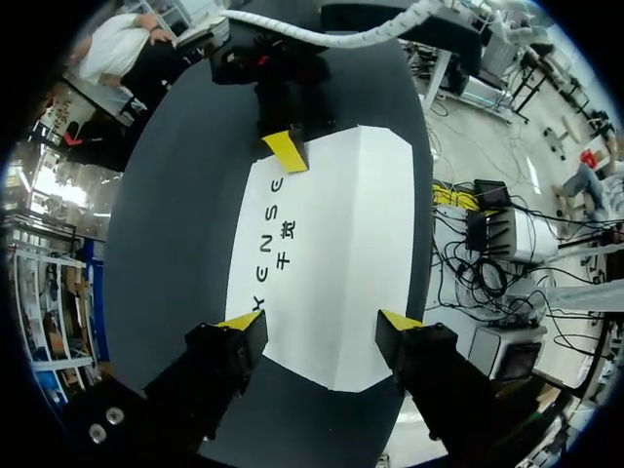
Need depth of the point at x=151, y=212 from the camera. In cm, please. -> The camera is 30 centimetres from the point at x=151, y=212.
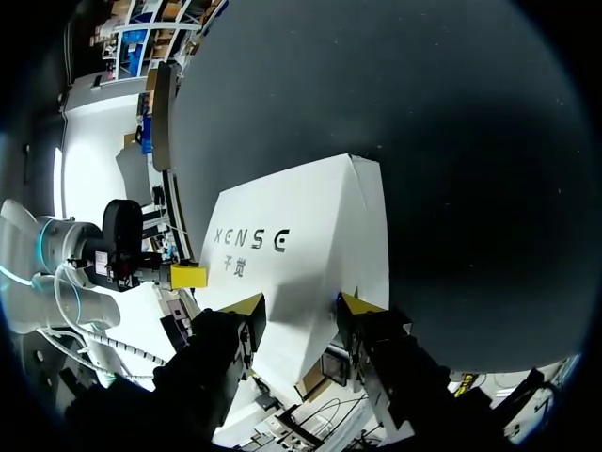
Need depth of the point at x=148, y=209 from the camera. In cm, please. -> The camera is 228 centimetres from the point at x=148, y=209.
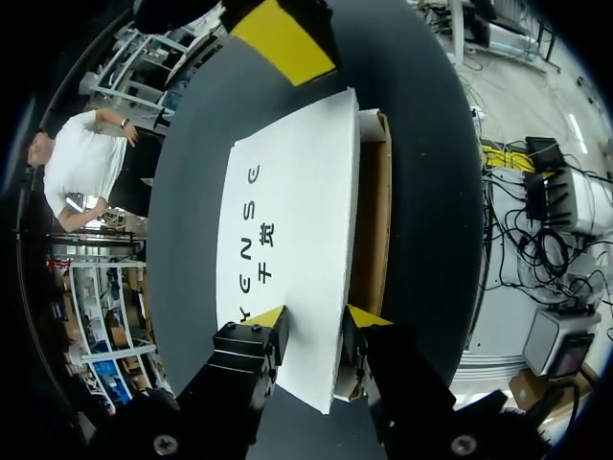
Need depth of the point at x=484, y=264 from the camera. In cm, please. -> The camera is 61 centimetres from the point at x=484, y=264.
